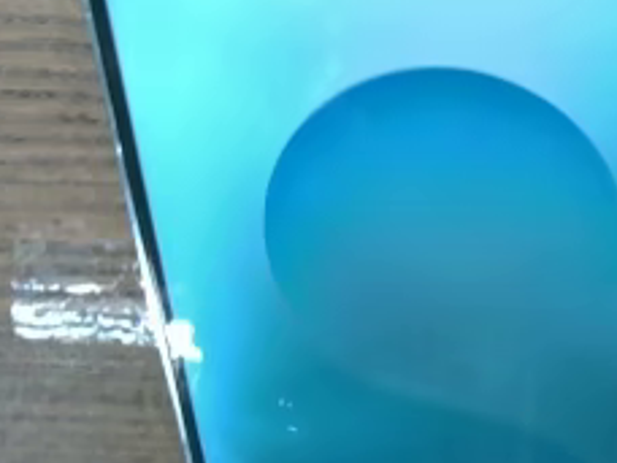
- Going by depth from the camera, is the spot at [215, 372] the nearer one relative to the spot at [493, 190]?
- No.
- Going by depth from the camera, is the spot at [82, 342] the nearer one relative to the spot at [599, 261]?
- No.
- So how far is the spot at [520, 461] from the spot at [215, 372] (millimetres)? Answer in a sentence.
- Measured point to point, the spot at [520, 461] and the spot at [215, 372] are 41 millimetres apart.
